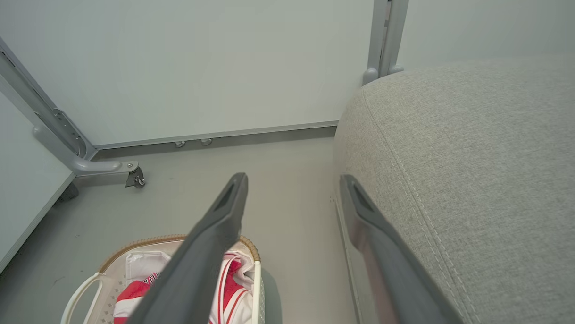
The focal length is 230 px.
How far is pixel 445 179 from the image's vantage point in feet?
0.708

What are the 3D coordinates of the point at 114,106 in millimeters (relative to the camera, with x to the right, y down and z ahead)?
(-539, -173, 696)

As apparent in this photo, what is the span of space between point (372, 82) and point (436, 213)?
262 millimetres

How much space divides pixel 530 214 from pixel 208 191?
678mm

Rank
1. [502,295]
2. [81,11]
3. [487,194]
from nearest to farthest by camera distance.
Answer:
[502,295]
[487,194]
[81,11]

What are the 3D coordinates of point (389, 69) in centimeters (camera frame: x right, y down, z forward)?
(28.1, -25.6, 63.4)

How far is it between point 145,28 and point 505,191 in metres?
0.732

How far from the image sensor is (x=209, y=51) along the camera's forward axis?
1.941 ft

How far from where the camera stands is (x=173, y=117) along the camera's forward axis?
0.730 meters

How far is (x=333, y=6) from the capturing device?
529mm

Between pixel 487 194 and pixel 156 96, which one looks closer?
pixel 487 194

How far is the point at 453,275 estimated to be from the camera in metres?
0.172

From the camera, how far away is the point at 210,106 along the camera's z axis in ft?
2.314

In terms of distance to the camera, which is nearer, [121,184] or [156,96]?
[156,96]

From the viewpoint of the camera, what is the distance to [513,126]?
0.230 metres

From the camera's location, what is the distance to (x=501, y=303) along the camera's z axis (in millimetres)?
147

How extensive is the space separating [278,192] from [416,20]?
563mm

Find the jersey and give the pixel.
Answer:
(135,294)
